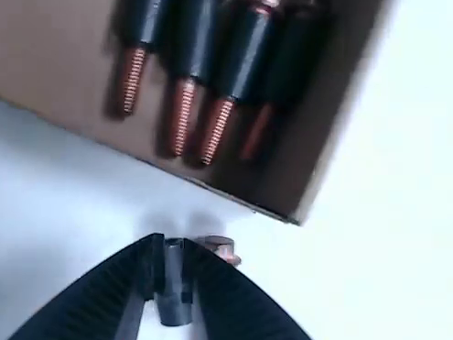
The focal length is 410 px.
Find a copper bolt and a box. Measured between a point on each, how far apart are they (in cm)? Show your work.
Copper bolt: at (134, 60), depth ≈ 16.9 cm
Box: at (23, 38), depth ≈ 17.6 cm
Gap in the image plane ≈ 4.9 cm
Depth gap = 17.6 − 16.9 = 0.7 cm
Straight-line distance = √(gap in the image plane² + depth gap²) = √(4.9² + 0.7²) = 4.9 cm
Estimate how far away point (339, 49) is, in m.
0.14
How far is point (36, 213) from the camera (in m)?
0.18
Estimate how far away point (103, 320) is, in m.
0.10
